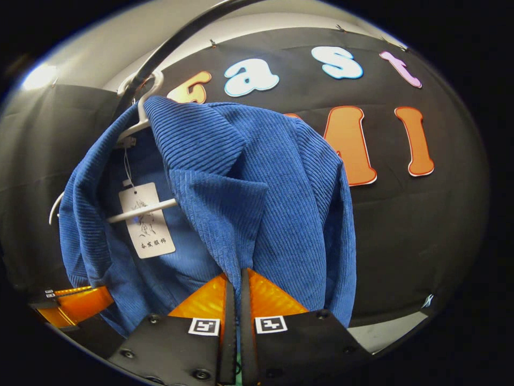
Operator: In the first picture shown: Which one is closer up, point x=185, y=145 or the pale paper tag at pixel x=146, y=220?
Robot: point x=185, y=145
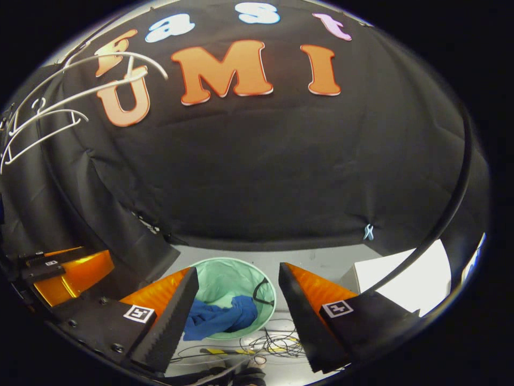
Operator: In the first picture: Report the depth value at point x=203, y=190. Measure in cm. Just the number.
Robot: 12.1
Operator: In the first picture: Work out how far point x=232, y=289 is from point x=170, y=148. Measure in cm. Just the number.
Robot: 12.6
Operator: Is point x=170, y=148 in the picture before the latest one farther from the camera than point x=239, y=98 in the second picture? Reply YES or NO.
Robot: NO
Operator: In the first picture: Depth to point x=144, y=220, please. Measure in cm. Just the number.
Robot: 15.9
